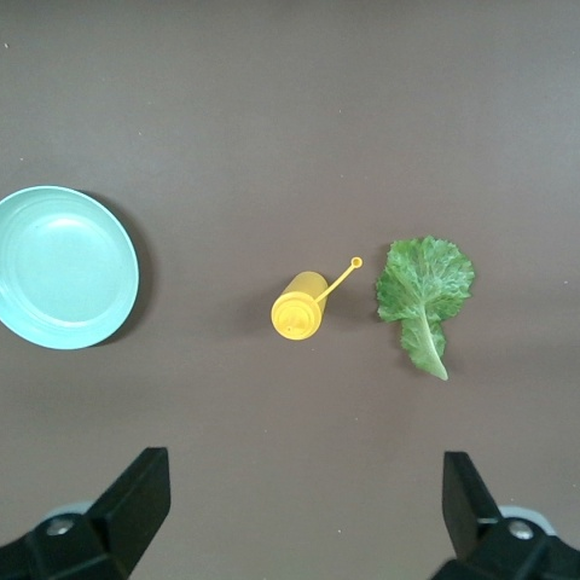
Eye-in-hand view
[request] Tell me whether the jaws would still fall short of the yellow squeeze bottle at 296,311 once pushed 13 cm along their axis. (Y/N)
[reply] Y
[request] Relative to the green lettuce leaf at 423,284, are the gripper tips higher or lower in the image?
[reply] lower
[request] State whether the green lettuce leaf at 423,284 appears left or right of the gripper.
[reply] right
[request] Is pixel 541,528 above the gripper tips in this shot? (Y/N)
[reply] N
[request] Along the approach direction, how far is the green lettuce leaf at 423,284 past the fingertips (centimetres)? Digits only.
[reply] 39.9
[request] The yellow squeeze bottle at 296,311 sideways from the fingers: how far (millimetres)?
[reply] left by 28
